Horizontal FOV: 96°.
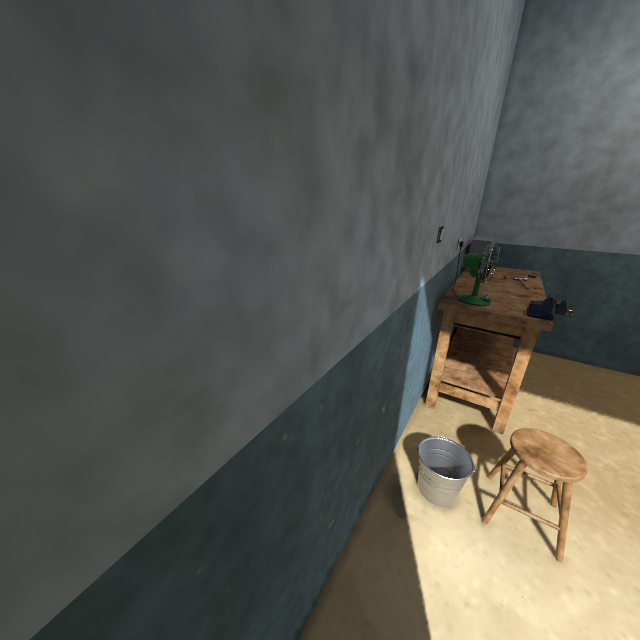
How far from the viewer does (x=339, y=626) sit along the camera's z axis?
111.6cm

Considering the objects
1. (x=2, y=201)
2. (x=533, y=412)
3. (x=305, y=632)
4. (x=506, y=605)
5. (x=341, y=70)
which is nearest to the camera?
(x=2, y=201)

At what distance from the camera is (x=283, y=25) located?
1.302 ft

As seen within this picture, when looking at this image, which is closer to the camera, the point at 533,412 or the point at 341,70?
the point at 341,70

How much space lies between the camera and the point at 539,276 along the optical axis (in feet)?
8.604

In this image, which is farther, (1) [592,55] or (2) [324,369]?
(1) [592,55]

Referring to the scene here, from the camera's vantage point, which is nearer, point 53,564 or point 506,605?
point 53,564

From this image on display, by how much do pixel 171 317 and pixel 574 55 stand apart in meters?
3.622

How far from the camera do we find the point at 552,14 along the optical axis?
2293 millimetres

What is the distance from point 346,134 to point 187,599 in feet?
2.986

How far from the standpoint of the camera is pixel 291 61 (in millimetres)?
423

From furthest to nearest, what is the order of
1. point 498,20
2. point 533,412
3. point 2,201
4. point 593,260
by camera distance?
point 593,260 > point 533,412 > point 498,20 > point 2,201

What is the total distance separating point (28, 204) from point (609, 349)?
397.5cm

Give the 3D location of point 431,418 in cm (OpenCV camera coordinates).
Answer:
(83.9, 74.1, 217.1)

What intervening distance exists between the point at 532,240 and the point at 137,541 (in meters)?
3.539

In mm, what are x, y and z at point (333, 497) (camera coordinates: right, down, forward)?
(49, 646, 1050)

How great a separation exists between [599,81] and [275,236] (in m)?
3.385

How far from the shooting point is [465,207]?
7.029 feet

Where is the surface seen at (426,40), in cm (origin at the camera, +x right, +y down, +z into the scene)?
(30.5, -80.0, 82.6)

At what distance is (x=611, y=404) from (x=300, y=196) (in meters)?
3.162

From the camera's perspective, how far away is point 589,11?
7.188ft

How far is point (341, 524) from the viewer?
4.016 ft

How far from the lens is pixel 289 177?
47.5cm
